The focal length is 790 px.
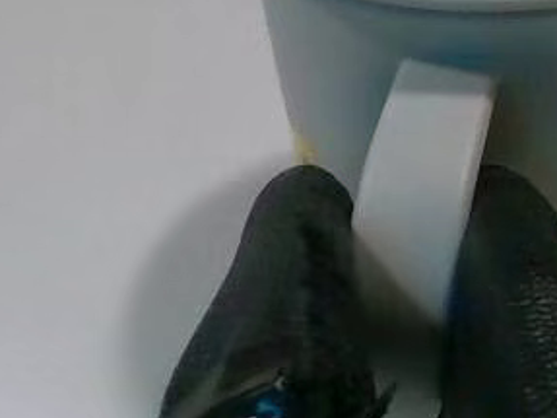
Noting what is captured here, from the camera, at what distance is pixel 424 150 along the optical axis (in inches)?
3.14

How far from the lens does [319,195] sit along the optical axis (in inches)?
2.90

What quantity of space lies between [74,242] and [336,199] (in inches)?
5.06

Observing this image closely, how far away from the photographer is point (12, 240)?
197 mm

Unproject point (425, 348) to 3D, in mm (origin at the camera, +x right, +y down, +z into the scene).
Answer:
(14, 13, 76)

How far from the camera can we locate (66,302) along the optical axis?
0.592 ft

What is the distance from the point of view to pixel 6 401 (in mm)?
167

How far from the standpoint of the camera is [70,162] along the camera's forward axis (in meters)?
0.211

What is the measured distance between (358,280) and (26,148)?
0.540 ft

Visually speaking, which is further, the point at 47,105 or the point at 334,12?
the point at 47,105

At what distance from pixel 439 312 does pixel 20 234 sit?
14.7cm

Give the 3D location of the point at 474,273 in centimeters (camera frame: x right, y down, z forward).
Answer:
(1.7, 0.6, 6.9)

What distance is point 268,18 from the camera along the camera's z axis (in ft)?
0.377

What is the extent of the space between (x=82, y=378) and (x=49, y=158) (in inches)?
2.79

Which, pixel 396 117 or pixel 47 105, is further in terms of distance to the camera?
pixel 47 105

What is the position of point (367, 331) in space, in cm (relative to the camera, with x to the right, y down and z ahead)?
(0.9, 1.2, 7.6)

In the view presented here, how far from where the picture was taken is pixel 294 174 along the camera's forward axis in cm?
8.0

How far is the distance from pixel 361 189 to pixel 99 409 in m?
0.102

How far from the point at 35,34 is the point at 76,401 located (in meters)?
0.141

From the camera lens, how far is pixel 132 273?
0.182m
